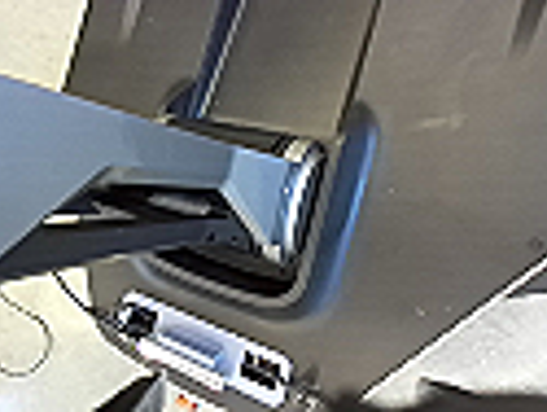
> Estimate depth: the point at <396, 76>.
Approx. 39.8 cm.
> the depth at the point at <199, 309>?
Approx. 45.3 cm.
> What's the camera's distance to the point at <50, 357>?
Approx. 97.2 cm.
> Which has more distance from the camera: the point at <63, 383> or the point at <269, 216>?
The point at <63, 383>.
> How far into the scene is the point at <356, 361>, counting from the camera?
Approx. 38.4 cm.
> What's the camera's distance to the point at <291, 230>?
Approx. 34.2 cm.
